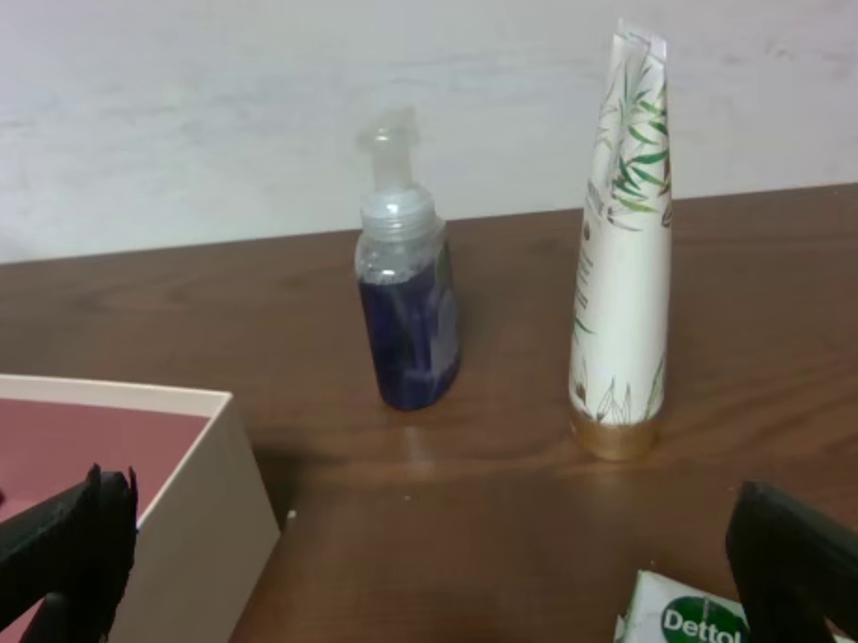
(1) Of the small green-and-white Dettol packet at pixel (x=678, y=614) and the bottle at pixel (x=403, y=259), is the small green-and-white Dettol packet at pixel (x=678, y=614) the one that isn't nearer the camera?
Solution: no
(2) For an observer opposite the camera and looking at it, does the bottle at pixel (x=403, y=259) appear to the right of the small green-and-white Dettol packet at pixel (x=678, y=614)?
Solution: yes
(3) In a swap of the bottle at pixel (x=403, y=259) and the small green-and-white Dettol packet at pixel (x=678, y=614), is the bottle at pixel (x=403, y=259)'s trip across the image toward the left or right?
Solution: right
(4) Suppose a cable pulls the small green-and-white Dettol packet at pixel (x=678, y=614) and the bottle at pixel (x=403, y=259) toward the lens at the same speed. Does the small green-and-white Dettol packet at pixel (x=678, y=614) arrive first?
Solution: yes
